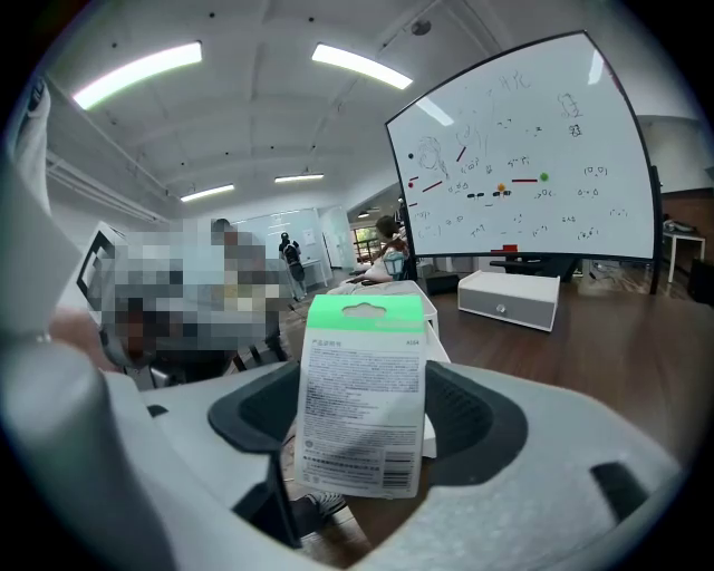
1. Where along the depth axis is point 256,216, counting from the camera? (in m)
4.245 meters
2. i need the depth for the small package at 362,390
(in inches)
3.1 inches
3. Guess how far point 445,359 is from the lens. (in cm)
20.3 centimeters
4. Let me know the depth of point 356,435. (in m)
0.069 meters
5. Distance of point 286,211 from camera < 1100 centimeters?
Yes
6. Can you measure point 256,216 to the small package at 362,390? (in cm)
544.7 centimeters
